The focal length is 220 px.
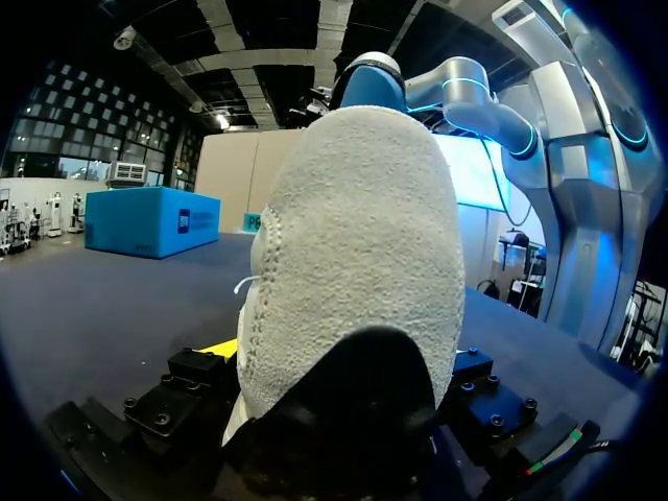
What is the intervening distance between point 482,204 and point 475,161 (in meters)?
0.381

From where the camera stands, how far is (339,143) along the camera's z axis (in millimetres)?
72

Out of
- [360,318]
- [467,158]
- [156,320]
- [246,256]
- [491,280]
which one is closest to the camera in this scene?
[360,318]

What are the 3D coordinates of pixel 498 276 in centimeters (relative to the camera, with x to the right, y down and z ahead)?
(215.7, 26.4, 226.3)

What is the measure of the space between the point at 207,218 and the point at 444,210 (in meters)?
0.648

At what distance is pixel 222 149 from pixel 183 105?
4486mm

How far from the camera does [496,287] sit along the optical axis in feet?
7.065

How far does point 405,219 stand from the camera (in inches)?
2.64

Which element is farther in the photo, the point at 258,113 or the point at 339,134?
the point at 258,113

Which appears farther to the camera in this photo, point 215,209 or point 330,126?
point 215,209

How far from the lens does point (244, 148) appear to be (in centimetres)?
222.5

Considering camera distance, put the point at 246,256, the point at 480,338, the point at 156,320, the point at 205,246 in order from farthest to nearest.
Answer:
the point at 205,246 → the point at 246,256 → the point at 480,338 → the point at 156,320

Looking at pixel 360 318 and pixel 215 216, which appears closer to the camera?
pixel 360 318

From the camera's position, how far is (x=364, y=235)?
2.58 inches

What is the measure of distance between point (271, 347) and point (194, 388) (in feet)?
0.141

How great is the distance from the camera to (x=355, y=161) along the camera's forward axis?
0.071 meters

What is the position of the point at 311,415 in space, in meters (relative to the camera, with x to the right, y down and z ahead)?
(-0.006, 0.044, 0.049)

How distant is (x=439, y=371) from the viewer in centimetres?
6.1

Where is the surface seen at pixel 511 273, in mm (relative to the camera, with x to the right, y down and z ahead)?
(2221, 226, 2052)

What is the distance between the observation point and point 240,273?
340 millimetres

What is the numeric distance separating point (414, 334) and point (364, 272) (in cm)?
2.5

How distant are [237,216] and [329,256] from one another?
8.361ft

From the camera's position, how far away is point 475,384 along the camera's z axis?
70 millimetres
